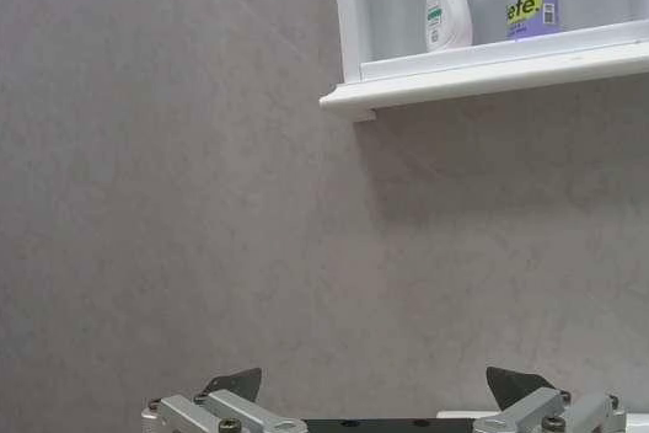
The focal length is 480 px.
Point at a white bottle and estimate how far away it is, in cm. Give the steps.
Location: (448, 22)
Opposite edges: (426, 8), (467, 7)
Size in the image = sqrt((467 - 426)^2 + (8 - 7)^2) = 41 px
Actual size ≈ 3.9 cm
Distance = focal length * actual size / size in the image = 480 * 3.9 / 41 = 45.7 cm
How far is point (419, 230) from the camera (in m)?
0.59
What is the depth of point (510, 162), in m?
0.55
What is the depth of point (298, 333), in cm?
65.2
